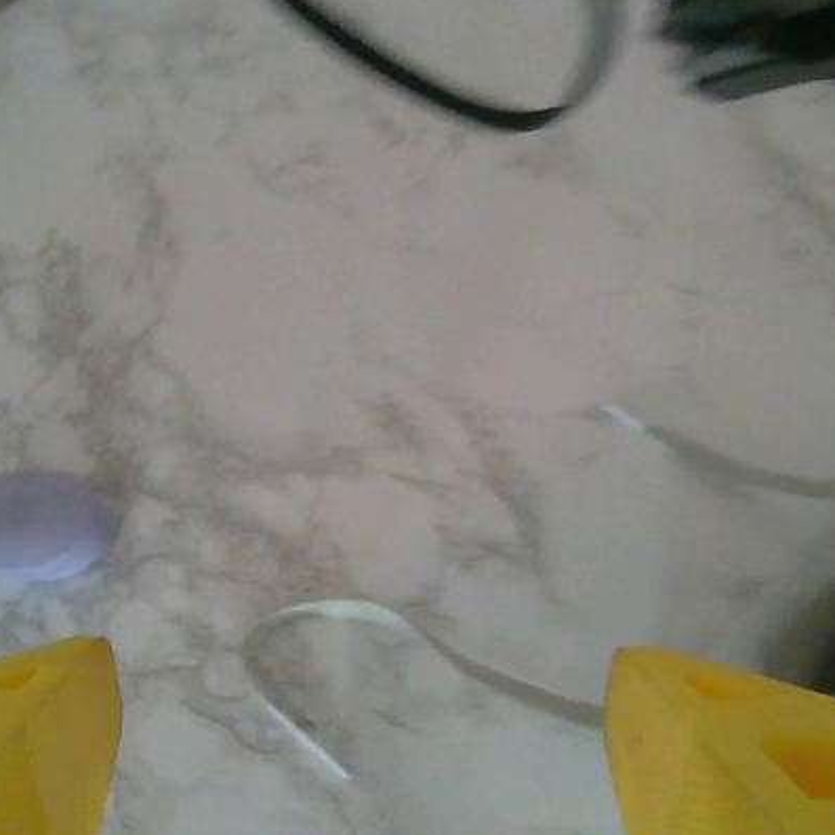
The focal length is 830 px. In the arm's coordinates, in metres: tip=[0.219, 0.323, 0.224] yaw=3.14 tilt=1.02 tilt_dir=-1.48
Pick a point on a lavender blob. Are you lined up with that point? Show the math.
Lavender blob: pixel (28, 524)
Going straight down, the gripper lands at: (463, 827)
Offset right in the picture ≈ -0.159 m
Offset up in the picture ≈ 0.102 m
Picture right, in the arm's axes = (cos(yaw), sin(yaw)) = (cos(3.14), sin(3.14)) = (-1.000, 0.002)
Picture up, in the arm's axes = (-sin(yaw), cos(yaw)) = (-0.002, -1.000)
Move = offset right × picture right + offset up × picture up = -0.159 × (-1.000, 0.002) + 0.102 × (-0.002, -1.000) = (0.159, -0.102) m
Goal = tip + move = (0.219, 0.323) + (0.159, -0.102) = (0.378, 0.221) m
Length of the move = √(0.159² + (-0.102)²) = 0.189 m
Lined up (within 0.02 m)? 0.189 ≥ 0.02, so no
